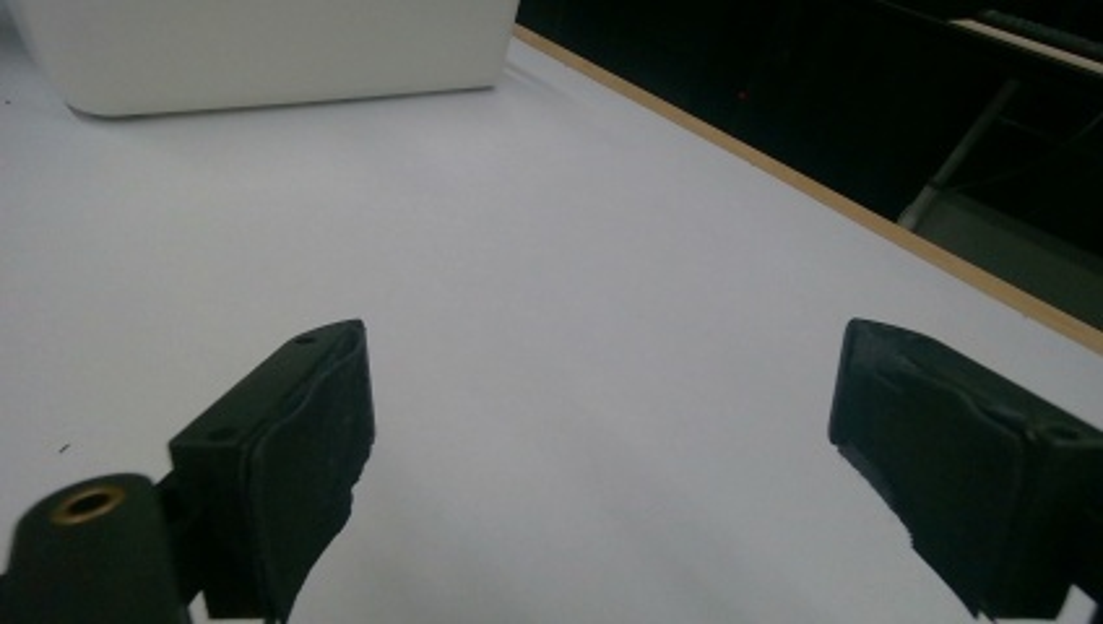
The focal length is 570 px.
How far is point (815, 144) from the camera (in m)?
1.575
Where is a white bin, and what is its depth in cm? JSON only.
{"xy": [139, 58], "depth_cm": 26.1}
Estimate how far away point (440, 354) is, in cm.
20.7
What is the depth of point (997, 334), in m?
0.317
